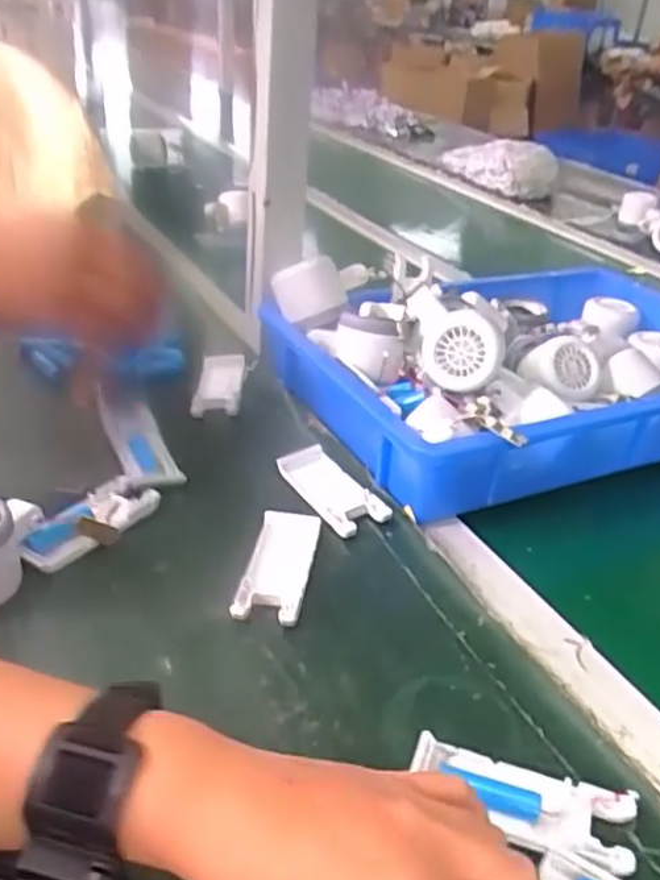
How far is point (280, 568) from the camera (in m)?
0.502
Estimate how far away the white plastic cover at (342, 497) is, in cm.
57.8
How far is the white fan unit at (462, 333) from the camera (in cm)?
58.5
